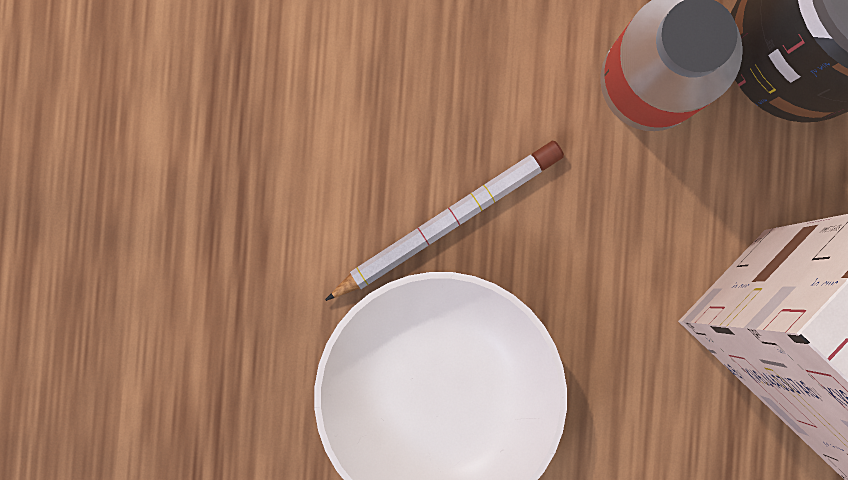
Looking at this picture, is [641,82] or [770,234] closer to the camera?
[641,82]

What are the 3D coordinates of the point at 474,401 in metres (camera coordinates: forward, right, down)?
(0.632, 0.024, 0.076)

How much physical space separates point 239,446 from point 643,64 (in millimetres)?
258

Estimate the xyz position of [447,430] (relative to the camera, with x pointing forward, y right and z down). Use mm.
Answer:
(631, 11, 89)

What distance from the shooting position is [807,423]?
57.8 cm

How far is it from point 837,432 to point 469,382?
0.173 metres

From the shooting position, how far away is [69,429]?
0.635 meters

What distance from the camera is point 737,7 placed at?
623 millimetres

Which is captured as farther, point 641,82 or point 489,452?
point 489,452

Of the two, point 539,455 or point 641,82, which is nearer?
point 641,82

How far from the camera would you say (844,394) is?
455 millimetres

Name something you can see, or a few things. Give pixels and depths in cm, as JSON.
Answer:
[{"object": "pencil", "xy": [450, 219], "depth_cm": 63.0}]

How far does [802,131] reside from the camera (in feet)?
2.102

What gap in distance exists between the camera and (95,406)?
636 mm

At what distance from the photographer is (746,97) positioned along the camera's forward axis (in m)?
0.641

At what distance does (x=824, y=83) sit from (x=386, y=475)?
0.260 meters

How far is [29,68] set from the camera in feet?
2.108

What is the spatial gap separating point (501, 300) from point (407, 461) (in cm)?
8.8
